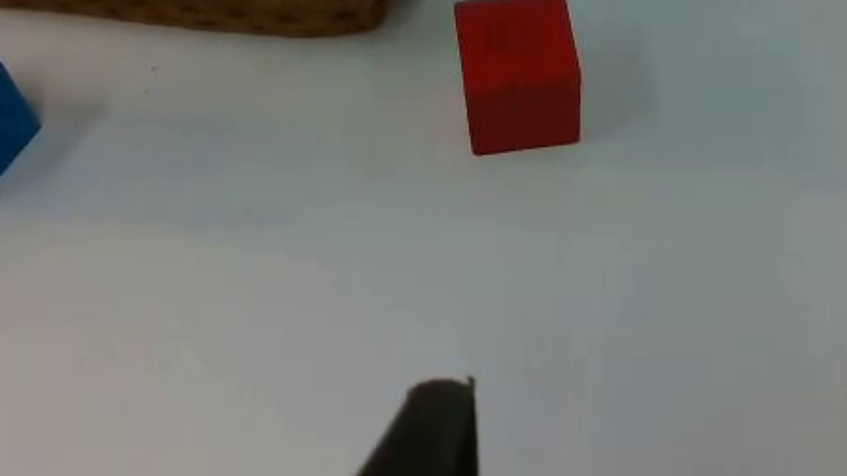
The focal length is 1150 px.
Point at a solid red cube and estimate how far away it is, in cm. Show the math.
Position in the image: (520, 68)
Endpoints: (464, 79), (577, 65)
Span in pixels = sqrt((577 - 464)^2 + (79 - 65)^2) = 114 px
Actual span ≈ 4.7 cm
Depth = focal length * actual span / span in pixels = 1150 * 4.7 / 114 = 47.4 cm
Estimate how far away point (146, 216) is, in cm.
49.5
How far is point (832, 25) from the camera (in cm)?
54.3
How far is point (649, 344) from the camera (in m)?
0.45
